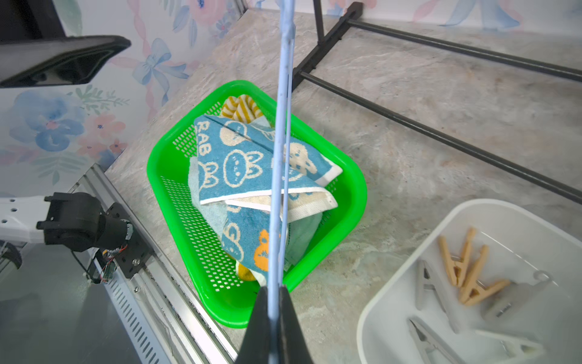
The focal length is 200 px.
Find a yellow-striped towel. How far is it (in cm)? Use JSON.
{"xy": [241, 109], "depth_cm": 40.1}
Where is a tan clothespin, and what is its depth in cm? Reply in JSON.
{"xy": [473, 293], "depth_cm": 25.5}
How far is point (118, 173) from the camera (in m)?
0.581
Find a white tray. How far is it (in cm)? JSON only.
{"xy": [518, 259], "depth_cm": 25.5}
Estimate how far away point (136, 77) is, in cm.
62.4
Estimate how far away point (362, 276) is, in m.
0.303
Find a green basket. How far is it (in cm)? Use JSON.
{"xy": [227, 294], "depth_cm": 28.1}
